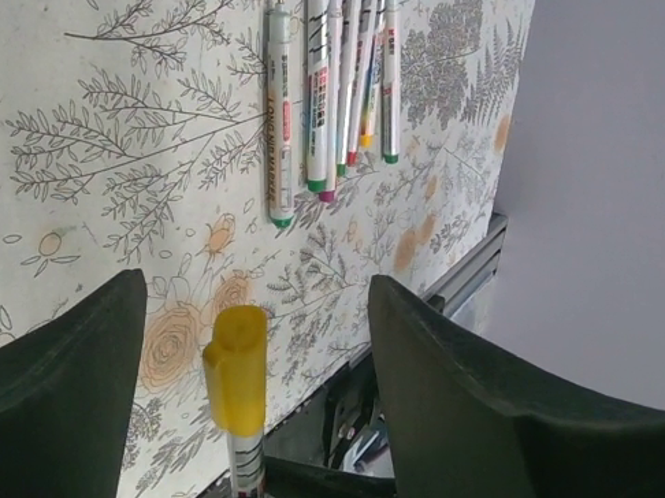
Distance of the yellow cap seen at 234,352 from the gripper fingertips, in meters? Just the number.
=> 0.027
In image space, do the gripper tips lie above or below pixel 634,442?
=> above
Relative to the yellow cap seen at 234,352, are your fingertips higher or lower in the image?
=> higher
